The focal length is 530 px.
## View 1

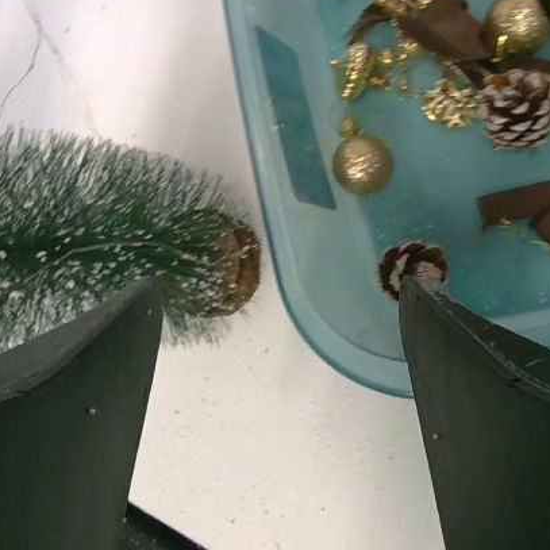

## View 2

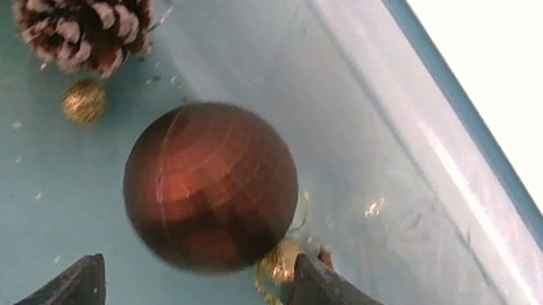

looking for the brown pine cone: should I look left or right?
left
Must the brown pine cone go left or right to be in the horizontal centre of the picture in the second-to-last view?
left
